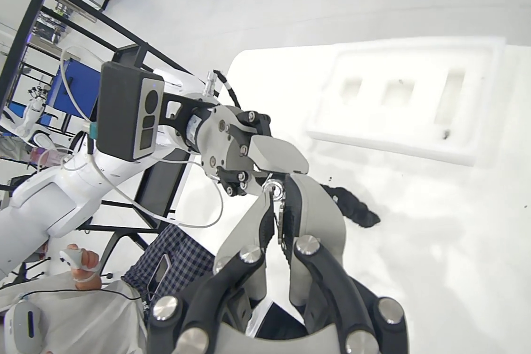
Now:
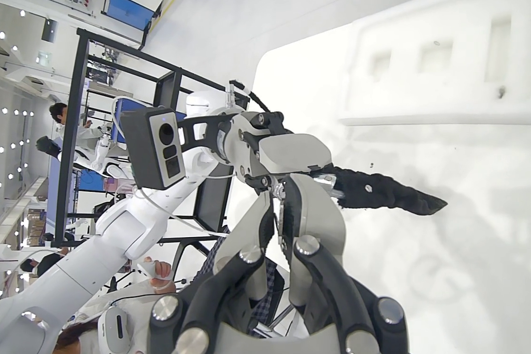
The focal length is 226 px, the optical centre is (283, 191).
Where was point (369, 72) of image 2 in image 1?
[340, 93]
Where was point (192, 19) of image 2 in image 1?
out of view
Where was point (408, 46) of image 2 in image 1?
[376, 79]
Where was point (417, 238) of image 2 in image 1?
[361, 250]
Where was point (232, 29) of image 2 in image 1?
[207, 17]
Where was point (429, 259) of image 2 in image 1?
[369, 270]
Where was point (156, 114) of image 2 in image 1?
moved
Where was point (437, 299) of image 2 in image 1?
hidden
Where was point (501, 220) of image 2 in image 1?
[431, 241]
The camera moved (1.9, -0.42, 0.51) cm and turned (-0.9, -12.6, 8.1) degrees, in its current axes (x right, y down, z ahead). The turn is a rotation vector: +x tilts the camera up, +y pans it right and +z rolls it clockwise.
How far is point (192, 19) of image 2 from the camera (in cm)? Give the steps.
In image 1: out of view, so can't triangulate
Depth by eye ≈ 284.4 cm
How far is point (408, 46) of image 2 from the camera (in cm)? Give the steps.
In image 1: (376, 79)
Lens distortion: too large to triangulate
Depth by eye ≈ 36.8 cm
